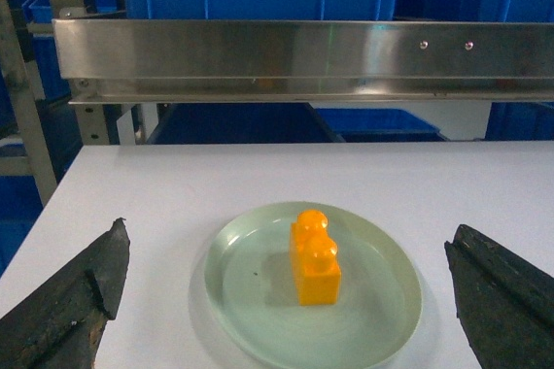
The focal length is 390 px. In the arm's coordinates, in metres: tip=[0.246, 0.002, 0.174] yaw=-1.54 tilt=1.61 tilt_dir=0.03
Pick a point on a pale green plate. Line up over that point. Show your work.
Pale green plate: pixel (243, 299)
Where the gripper would land: below the image
Offset right in the image: about -0.012 m
Offset up in the image: about 0.151 m
Image right, in the arm's axes = (cos(yaw), sin(yaw)) = (cos(-1.54), sin(-1.54)) = (0.031, -1.000)
Image up, in the arm's axes = (-sin(yaw), cos(yaw)) = (1.000, 0.031)
Move = offset right * image right + offset up * image up = -0.012 * (0.031, -1.000) + 0.151 * (1.000, 0.031) = (0.151, 0.017) m
New position = tip + move = (0.246, 0.002) + (0.151, 0.017) = (0.397, 0.019) m
Length of the move = sqrt(0.151^2 + 0.017^2) = 0.152 m
Lined up before moving (within 0.02 m)? 0.152 >= 0.02, so no
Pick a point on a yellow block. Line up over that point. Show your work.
Yellow block: pixel (314, 257)
Where the gripper would land: below the image
Offset right in the image: about 0.043 m
Offset up in the image: about 0.149 m
Image right, in the arm's axes = (cos(yaw), sin(yaw)) = (cos(-1.54), sin(-1.54)) = (0.031, -1.000)
Image up, in the arm's axes = (-sin(yaw), cos(yaw)) = (1.000, 0.031)
Move = offset right * image right + offset up * image up = 0.043 * (0.031, -1.000) + 0.149 * (1.000, 0.031) = (0.150, -0.038) m
New position = tip + move = (0.246, 0.002) + (0.150, -0.038) = (0.396, -0.036) m
Length of the move = sqrt(0.150^2 + (-0.038)^2) = 0.155 m
Lined up before moving (within 0.02 m)? 0.155 >= 0.02, so no
